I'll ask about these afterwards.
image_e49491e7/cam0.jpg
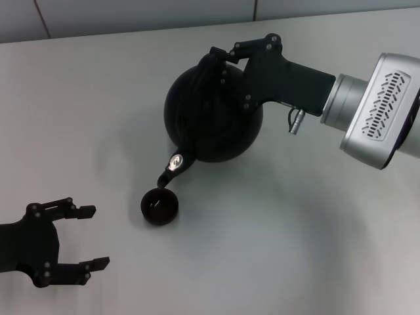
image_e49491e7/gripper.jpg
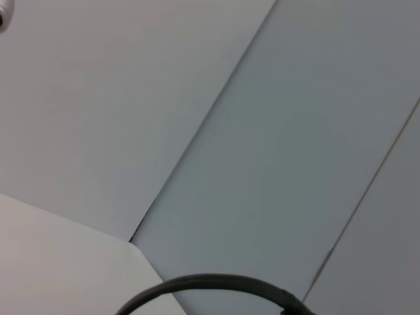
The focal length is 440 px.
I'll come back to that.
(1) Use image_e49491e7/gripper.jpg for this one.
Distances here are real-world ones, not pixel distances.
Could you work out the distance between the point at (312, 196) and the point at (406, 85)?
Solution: 18.8cm
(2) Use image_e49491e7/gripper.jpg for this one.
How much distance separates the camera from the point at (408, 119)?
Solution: 55.1cm
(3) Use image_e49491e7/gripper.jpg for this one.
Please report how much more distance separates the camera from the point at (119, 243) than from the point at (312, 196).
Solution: 21.1cm
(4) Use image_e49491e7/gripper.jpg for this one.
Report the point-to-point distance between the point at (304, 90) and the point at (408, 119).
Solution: 18.4cm
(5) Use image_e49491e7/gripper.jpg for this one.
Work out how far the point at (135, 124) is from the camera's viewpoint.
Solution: 79.5cm
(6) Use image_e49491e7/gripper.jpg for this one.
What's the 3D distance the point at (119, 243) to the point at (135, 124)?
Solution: 22.0cm
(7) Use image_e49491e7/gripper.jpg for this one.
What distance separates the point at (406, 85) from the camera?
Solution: 56.9cm
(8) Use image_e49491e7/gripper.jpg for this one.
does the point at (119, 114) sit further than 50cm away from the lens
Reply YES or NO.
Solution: YES
